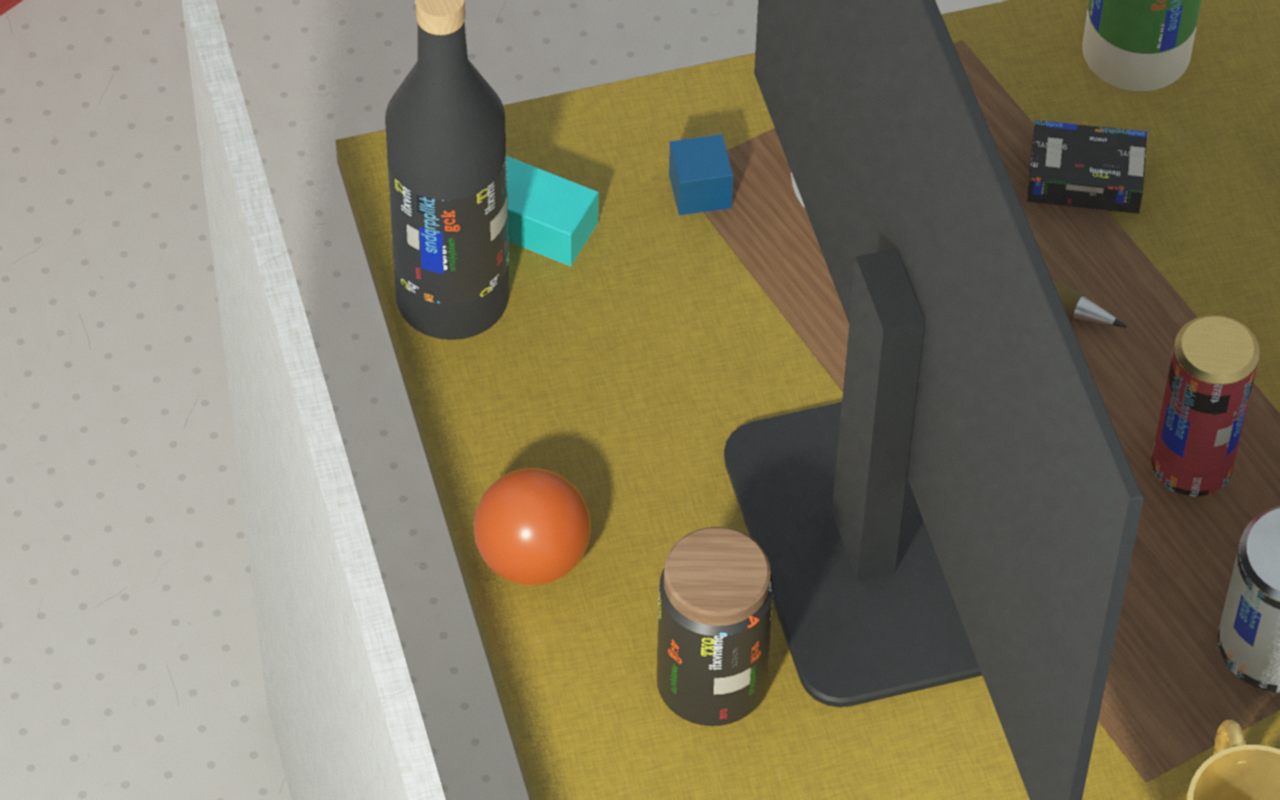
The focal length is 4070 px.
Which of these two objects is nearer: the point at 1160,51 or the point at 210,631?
the point at 1160,51

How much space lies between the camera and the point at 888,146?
93.01 inches

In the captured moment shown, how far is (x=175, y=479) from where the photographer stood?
351.0cm

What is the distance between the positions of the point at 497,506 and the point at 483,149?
22.4 cm

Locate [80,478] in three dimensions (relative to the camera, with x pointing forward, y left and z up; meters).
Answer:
(3.510, 0.483, -0.068)

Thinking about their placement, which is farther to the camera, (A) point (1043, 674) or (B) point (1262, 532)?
(B) point (1262, 532)

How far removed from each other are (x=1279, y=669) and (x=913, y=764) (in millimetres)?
234

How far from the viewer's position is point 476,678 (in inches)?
133.80

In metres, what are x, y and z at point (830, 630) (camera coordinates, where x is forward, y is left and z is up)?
(2.556, -0.120, -0.145)

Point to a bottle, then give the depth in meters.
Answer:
(447, 184), 2.561 meters

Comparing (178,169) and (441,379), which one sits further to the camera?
(178,169)

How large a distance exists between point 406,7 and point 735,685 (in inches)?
57.89

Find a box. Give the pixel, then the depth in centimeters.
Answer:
(1087, 166), 275.5 centimeters

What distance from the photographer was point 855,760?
2514 millimetres

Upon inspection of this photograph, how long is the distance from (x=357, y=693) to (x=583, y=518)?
18.6 centimetres

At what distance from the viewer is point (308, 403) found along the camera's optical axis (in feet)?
8.06

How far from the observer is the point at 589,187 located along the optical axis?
277.2 cm

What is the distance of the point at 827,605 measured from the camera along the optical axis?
2567 millimetres

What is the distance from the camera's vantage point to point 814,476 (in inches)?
103.29
